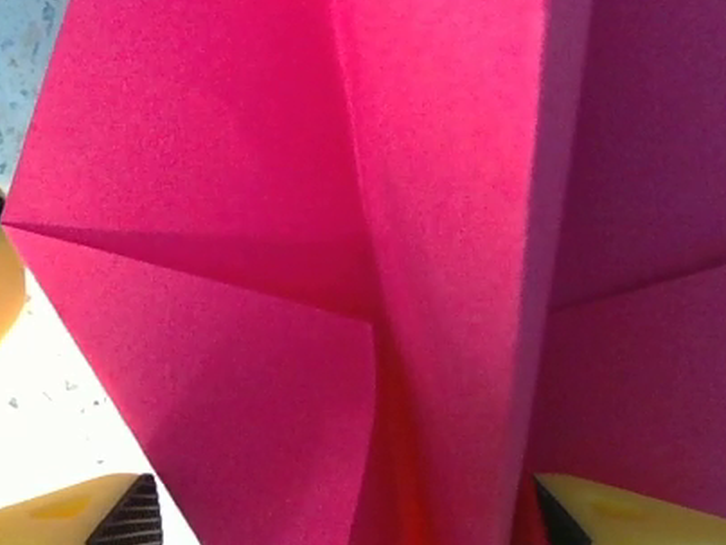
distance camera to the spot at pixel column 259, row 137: 3 inches.
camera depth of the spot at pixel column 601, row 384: 4 inches.
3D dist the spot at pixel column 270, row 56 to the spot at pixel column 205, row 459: 2 inches.
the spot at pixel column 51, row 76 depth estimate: 3 inches.
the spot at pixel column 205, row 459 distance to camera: 4 inches.
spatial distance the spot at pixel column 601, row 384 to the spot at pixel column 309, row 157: 2 inches.
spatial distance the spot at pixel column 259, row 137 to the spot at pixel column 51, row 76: 1 inch.
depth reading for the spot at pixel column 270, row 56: 3 inches.
